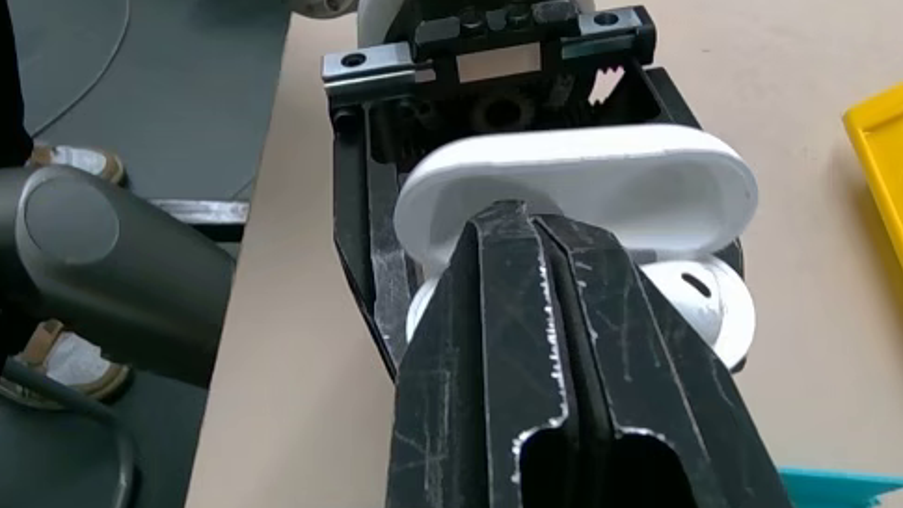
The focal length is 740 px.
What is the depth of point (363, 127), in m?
0.16
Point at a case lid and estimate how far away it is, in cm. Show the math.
Pixel: (583, 181)
Edge pixels: (396, 207), (756, 187)
Apparent span = √((756 − 396)² + (207 − 187)²) = 361 px
Physical span ≈ 5.5 cm
Depth = focal length × physical span / apparent span = 740 × 5.5 / 361 = 11.3 cm
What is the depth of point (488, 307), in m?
0.07
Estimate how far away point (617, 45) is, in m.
0.16
